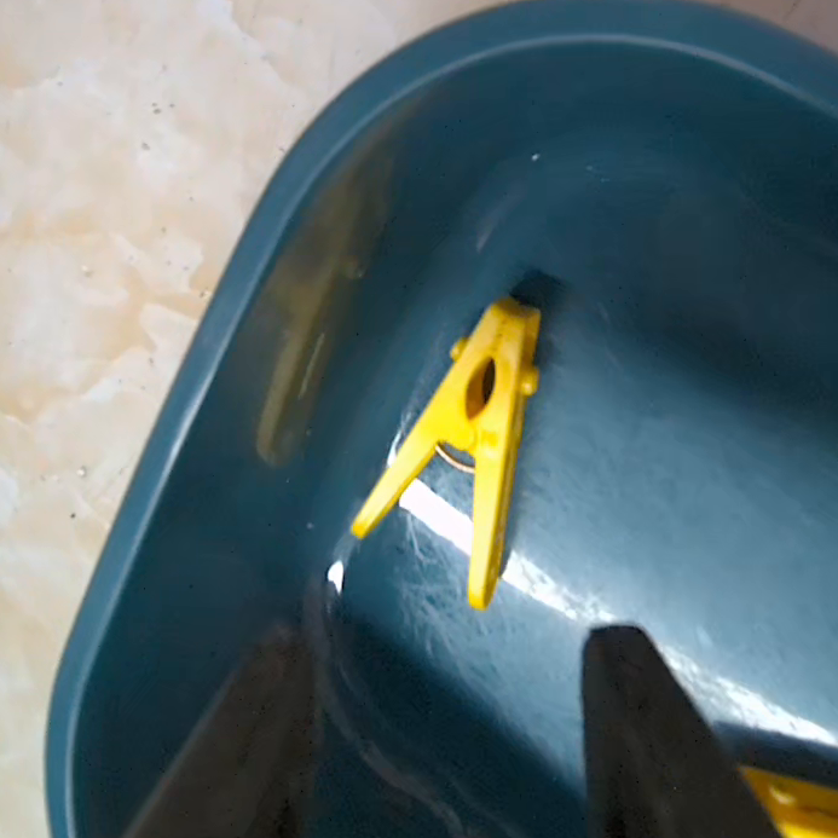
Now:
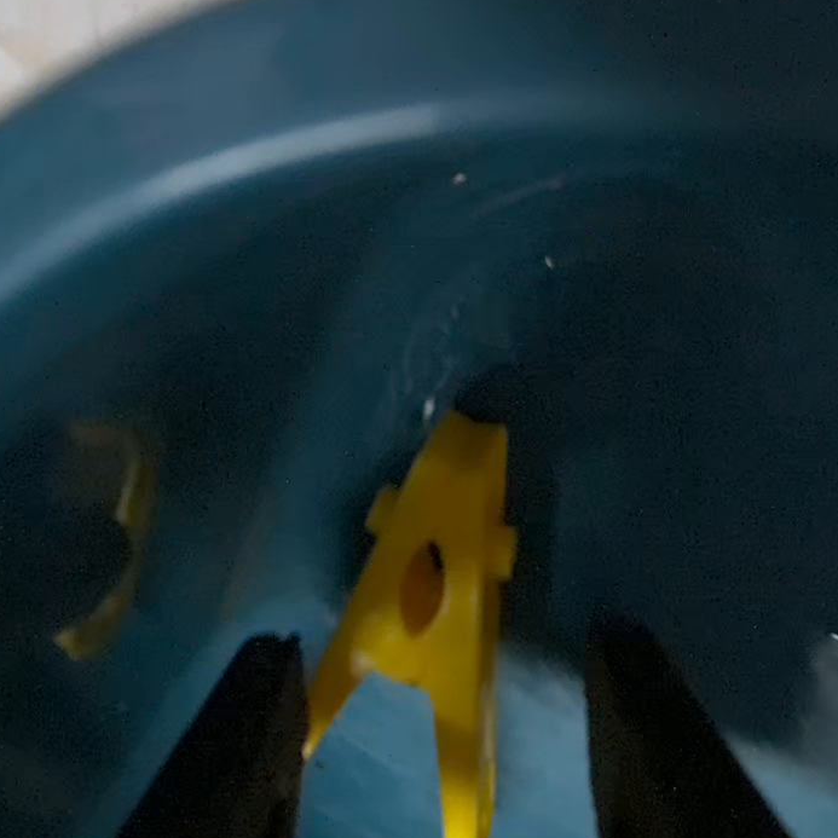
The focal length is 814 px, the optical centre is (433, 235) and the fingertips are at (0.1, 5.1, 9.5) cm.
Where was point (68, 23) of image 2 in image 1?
[315, 56]
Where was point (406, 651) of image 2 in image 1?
[466, 428]
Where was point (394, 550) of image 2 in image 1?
[466, 365]
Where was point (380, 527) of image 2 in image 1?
[458, 354]
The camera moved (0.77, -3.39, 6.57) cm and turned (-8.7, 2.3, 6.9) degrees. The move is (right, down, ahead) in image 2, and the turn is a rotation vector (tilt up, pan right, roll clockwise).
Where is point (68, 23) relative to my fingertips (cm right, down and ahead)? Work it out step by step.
Same point in image 1: (315, 56)
Lens distortion: small
With the camera's turn undone = (315, 56) rotated by (8.7, -2.3, -6.9) degrees = (246, -62)
Shift in x = 246 − 68 = 178 px
Pixels from centre = 246 − 433 = -187 px
Depth = (focal length × move right − pixels from centre × move ahead) ÷ shift = (814 × 0.77 − (-187) × 6.57) ÷ 178 = (626.78 − (-1228.59)) ÷ 178 = 1855.37 ÷ 178 = 10.4 cm
Right of the camera ≈ -4.7 cm
Down from the camera ≈ -2.5 cm
Offset = (right, down, depth) − fingertips = (-4.7, -2.5, 10.4) − (0.1, 5.1, 9.5) = (-4.8, -7.6, 0.9) cm
If I closed now, would that point be between the fingertips? no
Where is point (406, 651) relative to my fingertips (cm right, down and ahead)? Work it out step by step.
Same point in image 1: (466, 428)
Lens distortion: small
With the camera's turn undone = (466, 428) rotated by (8.7, -2.3, -6.9) degrees = (448, 298)
Shift in y = 298 − 651 = -353 px
Pixels from centre = 298 − 235 = 63 px
Depth = (focal length × move down − pixels from centre × move ahead) ÷ shift = (814 × (-3.39) − 63 × 6.57) ÷ (-353) = (-2759.46 − 413.91) ÷ (-353) = -3173.37 ÷ (-353) = 9.0 cm
Right of the camera ≈ -0.3 cm
Down from the camera ≈ 4.3 cm
Offset = (right, down, depth) − fingertips = (-0.3, 4.3, 9.0) − (0.1, 5.1, 9.5) = (-0.4, -0.8, -0.5) cm
If I closed now, would that point be between the fingertips? yes
